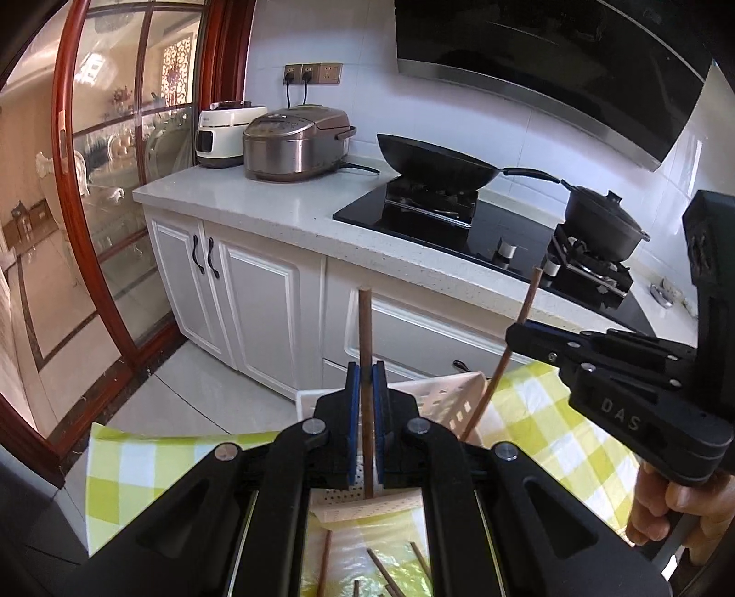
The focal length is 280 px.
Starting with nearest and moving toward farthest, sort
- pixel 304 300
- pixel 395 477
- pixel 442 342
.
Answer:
1. pixel 395 477
2. pixel 442 342
3. pixel 304 300

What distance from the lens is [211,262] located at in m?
0.703

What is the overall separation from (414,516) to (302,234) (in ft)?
1.559

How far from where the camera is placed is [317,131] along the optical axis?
65.6 centimetres

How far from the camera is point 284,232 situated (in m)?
0.518

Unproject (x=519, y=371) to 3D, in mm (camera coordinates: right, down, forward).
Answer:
(256, 115, 416)

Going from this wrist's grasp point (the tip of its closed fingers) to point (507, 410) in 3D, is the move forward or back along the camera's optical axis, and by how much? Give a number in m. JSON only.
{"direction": "forward", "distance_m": 0.224}

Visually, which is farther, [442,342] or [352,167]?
[352,167]

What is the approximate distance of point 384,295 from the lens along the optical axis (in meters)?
0.546

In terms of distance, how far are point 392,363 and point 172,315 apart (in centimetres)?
119.9

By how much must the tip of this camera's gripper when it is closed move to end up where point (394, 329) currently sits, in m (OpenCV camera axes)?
(0.058, 0.022, 0.451)

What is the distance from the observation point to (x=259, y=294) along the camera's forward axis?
27.33 inches

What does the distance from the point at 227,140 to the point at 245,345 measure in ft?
2.327

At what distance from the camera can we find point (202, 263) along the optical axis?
2.361 ft

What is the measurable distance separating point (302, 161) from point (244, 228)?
277mm

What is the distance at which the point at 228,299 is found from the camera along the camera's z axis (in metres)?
0.769

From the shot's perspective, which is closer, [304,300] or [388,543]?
[388,543]

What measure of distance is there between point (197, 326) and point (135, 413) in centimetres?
52.4

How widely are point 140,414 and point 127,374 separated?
0.754 feet

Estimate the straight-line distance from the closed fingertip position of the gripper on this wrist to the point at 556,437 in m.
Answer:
0.376

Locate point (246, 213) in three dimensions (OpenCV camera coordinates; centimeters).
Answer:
(-25.2, -18.6, 53.9)

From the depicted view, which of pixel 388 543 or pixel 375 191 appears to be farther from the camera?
pixel 375 191

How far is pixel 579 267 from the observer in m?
0.532

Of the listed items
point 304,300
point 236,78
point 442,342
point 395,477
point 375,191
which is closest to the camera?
point 395,477

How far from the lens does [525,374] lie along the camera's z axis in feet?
1.347

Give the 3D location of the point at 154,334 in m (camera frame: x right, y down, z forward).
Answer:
(-1.037, 0.158, 1.097)

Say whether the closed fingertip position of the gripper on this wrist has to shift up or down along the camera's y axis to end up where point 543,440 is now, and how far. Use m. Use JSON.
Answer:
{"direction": "down", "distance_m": 0.163}
